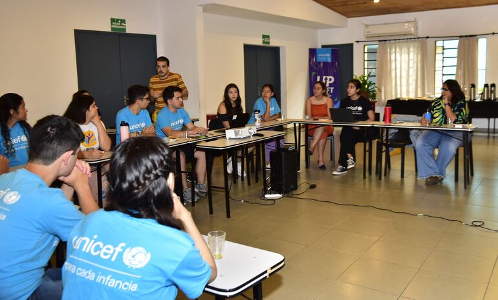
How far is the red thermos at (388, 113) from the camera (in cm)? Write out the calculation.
Edges: (388, 105), (387, 123)
True size across the line of sight ≈ 22.8 cm
Size in pixels = √((388 - 387)² + (123 - 105)²) = 18 px
Focal length ≈ 460 px
Depth = focal length × true size / size in pixels = 460 × 22.8 / 18 = 582.7 cm
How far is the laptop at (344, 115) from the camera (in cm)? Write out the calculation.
Edges: (330, 115), (353, 115)
True size across the line of sight ≈ 30.3 cm
Size in pixels = 353 - 330 = 23 px
Depth = focal length × true size / size in pixels = 460 × 30.3 / 23 = 606.0 cm
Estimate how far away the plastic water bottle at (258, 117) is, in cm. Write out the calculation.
Edges: (257, 109), (258, 125)
True size across the line of sight ≈ 21.1 cm
Size in pixels = √((258 - 257)² + (125 - 109)²) = 16 px
Depth = focal length × true size / size in pixels = 460 × 21.1 / 16 = 606.6 cm
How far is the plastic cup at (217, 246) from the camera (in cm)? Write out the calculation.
Edges: (216, 230), (216, 259)
True size across the line of sight ≈ 12.7 cm
Size in pixels = 259 - 230 = 29 px
Depth = focal length × true size / size in pixels = 460 × 12.7 / 29 = 201.4 cm
